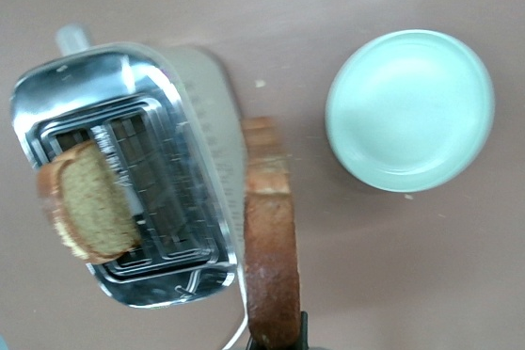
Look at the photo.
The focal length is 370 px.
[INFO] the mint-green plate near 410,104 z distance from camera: 46.1cm
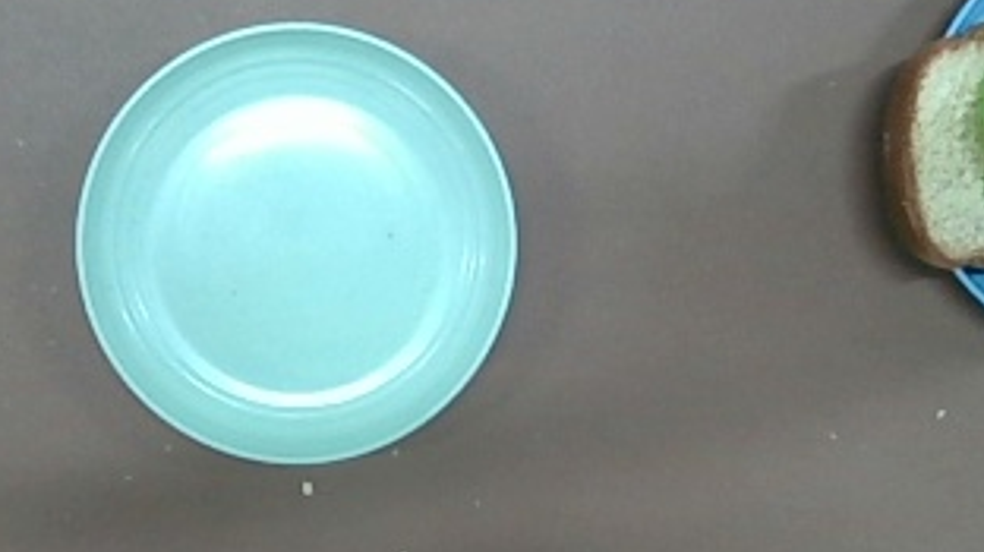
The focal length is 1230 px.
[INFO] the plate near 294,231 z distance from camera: 56.9cm
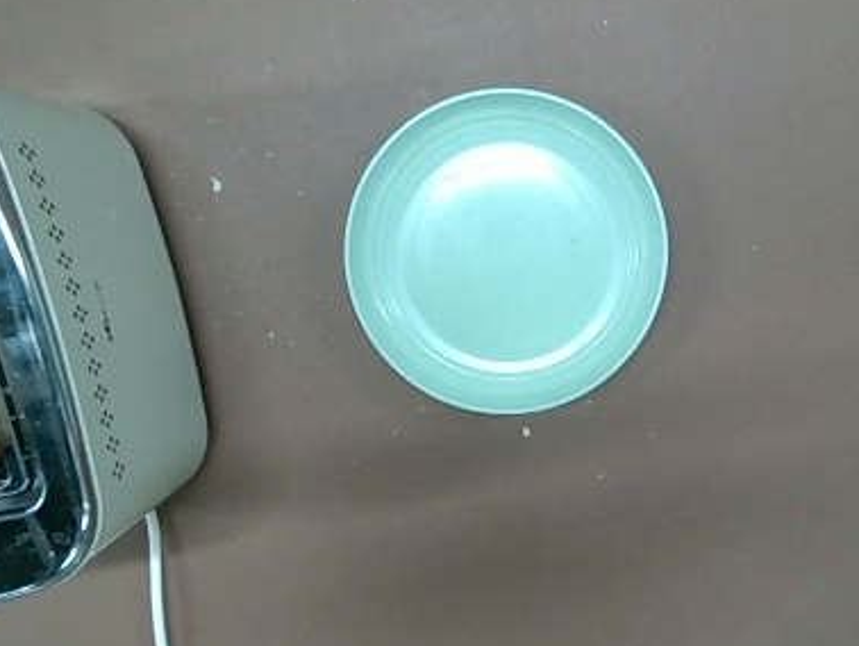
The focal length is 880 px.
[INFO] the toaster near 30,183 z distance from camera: 40.8cm
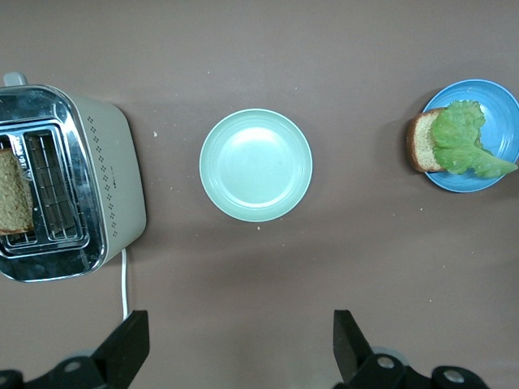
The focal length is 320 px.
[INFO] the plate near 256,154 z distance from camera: 56.6cm
